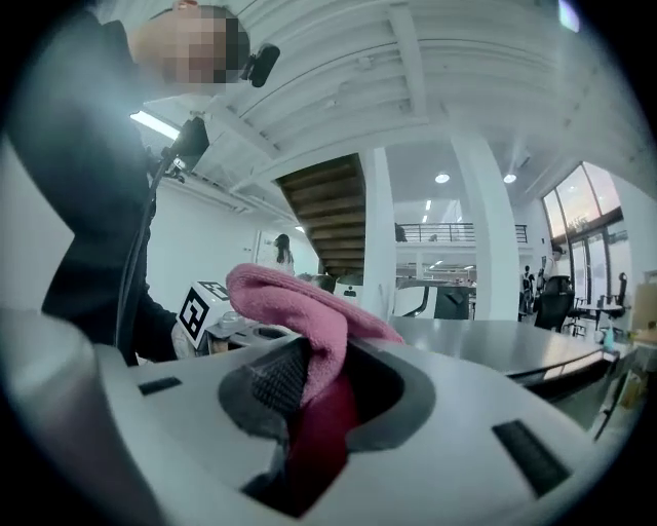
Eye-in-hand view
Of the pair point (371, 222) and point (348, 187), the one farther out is point (348, 187).
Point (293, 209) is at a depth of 2.6m.
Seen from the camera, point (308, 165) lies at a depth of 1.8m.
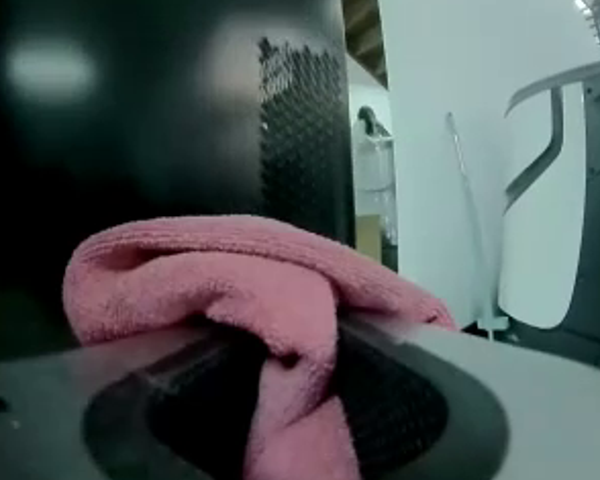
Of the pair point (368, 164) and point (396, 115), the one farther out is point (368, 164).
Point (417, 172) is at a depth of 1.1m.
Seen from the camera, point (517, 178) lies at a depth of 1.0m.
